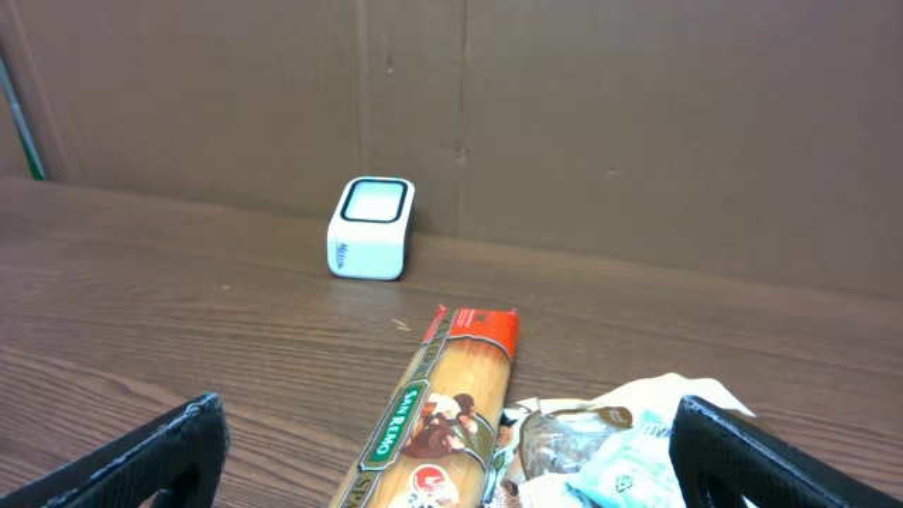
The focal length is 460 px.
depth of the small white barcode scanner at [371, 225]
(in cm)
In camera coordinates, the small white barcode scanner at [371, 225] has a depth of 52.8 cm.
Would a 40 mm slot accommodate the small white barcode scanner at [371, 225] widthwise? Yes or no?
No
